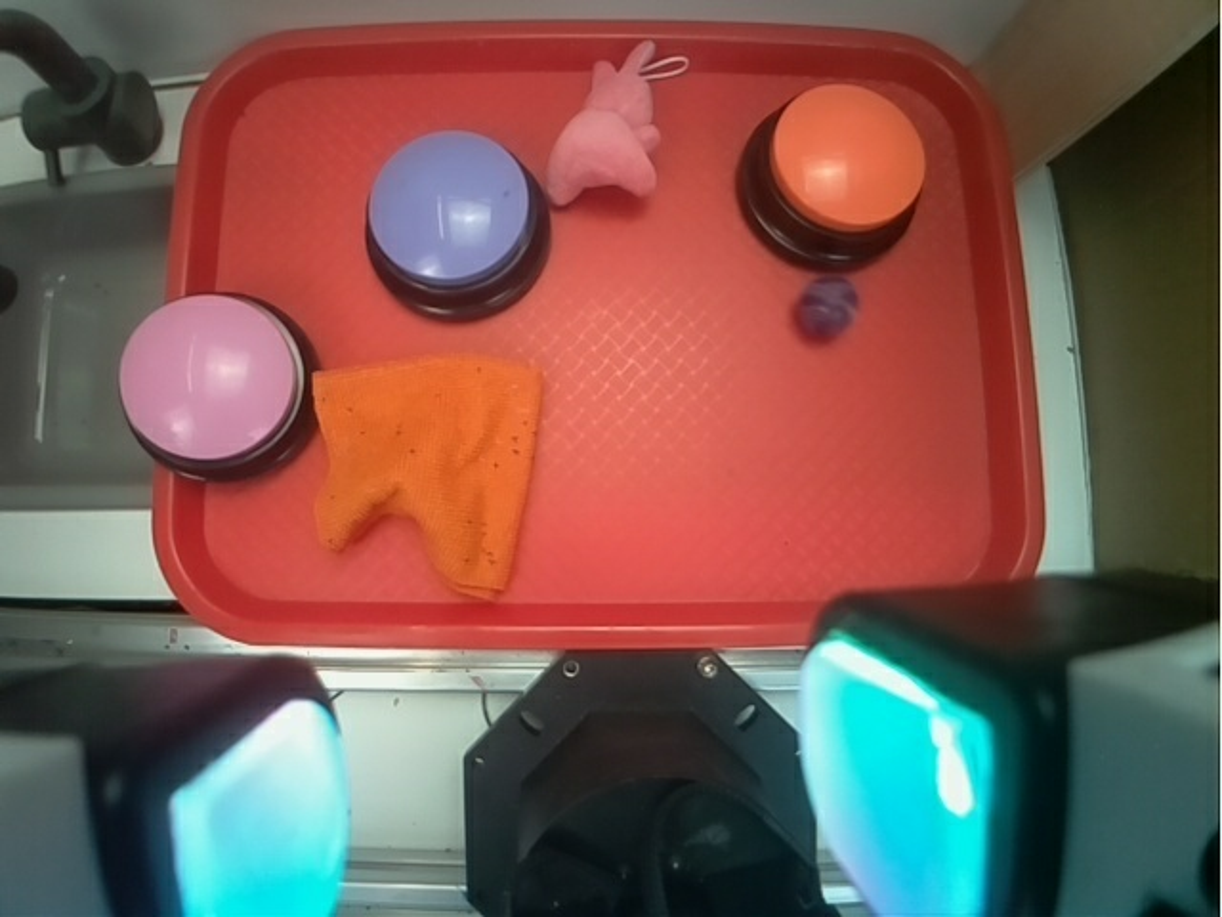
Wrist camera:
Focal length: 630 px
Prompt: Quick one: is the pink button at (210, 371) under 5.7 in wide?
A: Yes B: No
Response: A: Yes

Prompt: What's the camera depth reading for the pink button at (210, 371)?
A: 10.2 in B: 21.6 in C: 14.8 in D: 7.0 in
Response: A: 10.2 in

